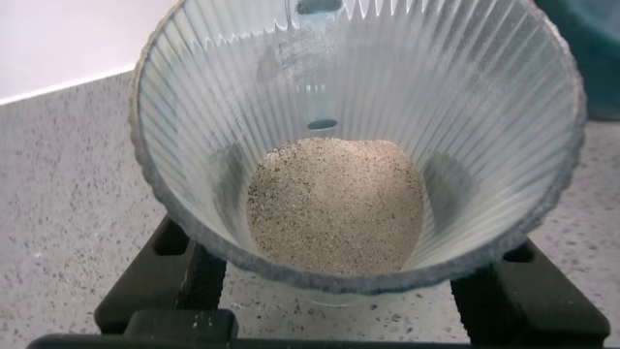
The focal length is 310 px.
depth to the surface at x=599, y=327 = 6 cm.
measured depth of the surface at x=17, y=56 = 30 cm.
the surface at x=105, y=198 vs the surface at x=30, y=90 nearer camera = The surface at x=105, y=198.
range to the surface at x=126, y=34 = 30 cm.
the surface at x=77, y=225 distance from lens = 26 cm.
